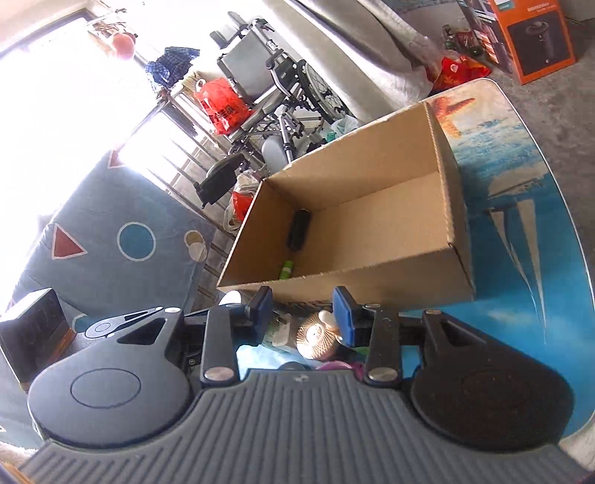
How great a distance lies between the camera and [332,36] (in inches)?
41.14

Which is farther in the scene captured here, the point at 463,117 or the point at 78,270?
the point at 78,270

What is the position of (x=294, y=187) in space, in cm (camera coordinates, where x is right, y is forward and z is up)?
(-1.2, 49.8, 7.3)

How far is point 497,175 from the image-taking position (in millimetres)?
308

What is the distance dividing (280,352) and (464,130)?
466mm

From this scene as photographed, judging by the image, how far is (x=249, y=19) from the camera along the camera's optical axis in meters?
1.515

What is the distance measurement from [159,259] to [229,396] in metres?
1.565

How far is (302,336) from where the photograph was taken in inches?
12.80

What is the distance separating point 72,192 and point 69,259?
36.4cm

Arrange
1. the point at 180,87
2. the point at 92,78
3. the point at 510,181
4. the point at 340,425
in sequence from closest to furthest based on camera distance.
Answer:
the point at 340,425, the point at 510,181, the point at 92,78, the point at 180,87

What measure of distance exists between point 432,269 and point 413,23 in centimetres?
191.6

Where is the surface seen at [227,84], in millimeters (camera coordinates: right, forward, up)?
(-448, 1490, 865)

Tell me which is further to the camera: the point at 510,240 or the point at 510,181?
the point at 510,181

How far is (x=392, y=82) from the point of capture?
116.7cm

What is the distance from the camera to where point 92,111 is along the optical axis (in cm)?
135.8

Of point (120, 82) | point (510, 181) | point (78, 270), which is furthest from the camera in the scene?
point (120, 82)

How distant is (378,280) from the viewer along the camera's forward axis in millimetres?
249

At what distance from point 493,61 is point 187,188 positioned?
6.762ft

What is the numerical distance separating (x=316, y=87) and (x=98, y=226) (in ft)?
4.704

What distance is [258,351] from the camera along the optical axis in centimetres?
42.6

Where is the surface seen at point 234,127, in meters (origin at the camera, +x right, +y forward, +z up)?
(-0.378, 1.493, 0.568)

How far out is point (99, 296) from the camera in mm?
1084

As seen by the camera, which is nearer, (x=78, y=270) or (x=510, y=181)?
(x=510, y=181)
